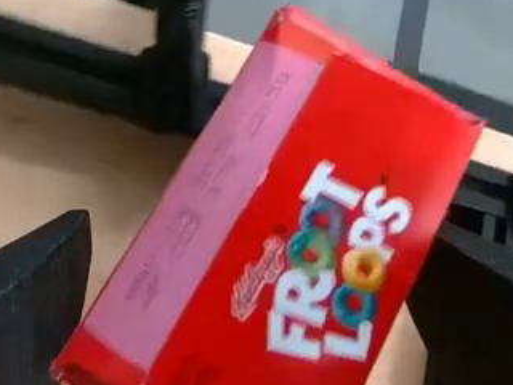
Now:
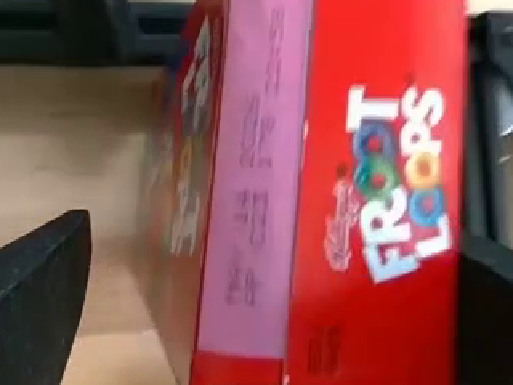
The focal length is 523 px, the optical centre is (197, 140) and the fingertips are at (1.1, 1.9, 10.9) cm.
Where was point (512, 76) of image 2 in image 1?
out of view
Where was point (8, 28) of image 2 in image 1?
[90, 74]
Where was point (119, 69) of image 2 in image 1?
[181, 139]
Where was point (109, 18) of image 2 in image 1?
[190, 91]
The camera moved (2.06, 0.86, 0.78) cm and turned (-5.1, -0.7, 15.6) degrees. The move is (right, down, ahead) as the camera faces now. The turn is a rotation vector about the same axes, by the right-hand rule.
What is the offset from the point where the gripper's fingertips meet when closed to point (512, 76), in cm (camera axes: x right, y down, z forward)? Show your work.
Same point in image 1: out of view, so can't triangulate
Depth by eye ≈ 21.1 cm
Right of the camera = (x - centre x) * depth / focal length = (512 - 197) * 21.1 / 523 = 12.7 cm
Down from the camera = (y - centre y) * depth / focal length = (76 - 140) * 21.1 / 523 = -2.6 cm
Offset = (right, down, depth) - fingertips = (12.7, -2.6, 21.1) - (1.1, 1.9, 10.9) = (11.6, -4.5, 10.2) cm
If I closed now, would that point be between the fingertips? no
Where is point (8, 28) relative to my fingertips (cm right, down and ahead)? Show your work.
Same point in image 1: (90, 74)
Lens distortion: small
Without the rotation = (90, 74) rotated by (5.1, 0.7, -15.6) degrees = (75, 58)
Disparity in x = 75 - 8 = 67 px
Pixels from centre = 75 - 197 = -122 px
Depth = (focal length * move right - pixels from centre * move ahead) / disparity = (523 * 2.06 - (-122) * 0.78) / 67 = (1077.38 - (-95.16)) / 67 = 1172.54 / 67 = 17.5 cm
Right of the camera = (x - centre x) * depth / focal length = (8 - 197) * 17.5 / 523 = -6.3 cm
Down from the camera = (y - centre y) * depth / focal length = (28 - 140) * 17.5 / 523 = -3.7 cm
Offset = (right, down, depth) - fingertips = (-6.3, -3.7, 17.5) - (1.1, 1.9, 10.9) = (-7.4, -5.6, 6.6) cm
If I closed now, would that point be between the fingertips? no
